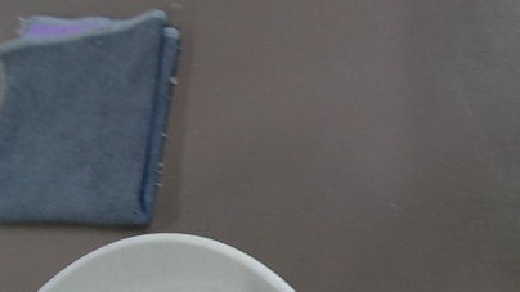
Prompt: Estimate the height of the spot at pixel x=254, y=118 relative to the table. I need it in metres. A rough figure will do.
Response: Approx. 0.00 meters

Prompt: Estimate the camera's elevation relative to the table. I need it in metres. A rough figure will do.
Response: Approx. 0.27 meters

